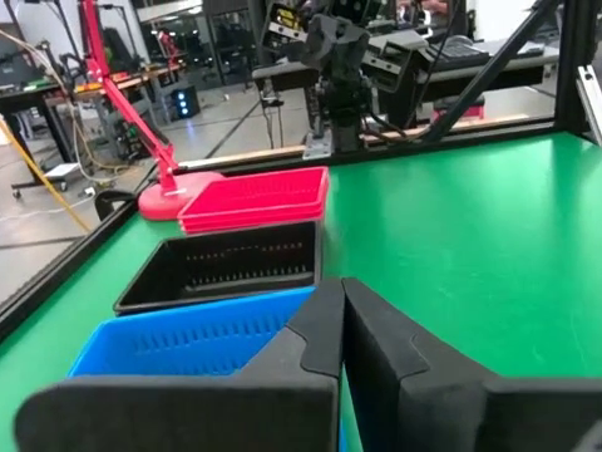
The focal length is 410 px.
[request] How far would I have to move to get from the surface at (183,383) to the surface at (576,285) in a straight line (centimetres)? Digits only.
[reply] 37.9
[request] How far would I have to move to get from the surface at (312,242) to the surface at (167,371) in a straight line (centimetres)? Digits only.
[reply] 17.0
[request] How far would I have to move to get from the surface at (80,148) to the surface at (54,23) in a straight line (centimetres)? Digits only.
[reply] 123.2
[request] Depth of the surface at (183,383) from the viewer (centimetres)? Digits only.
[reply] 3.5
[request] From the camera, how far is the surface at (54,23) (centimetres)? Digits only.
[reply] 399.1
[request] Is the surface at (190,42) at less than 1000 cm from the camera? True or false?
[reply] true
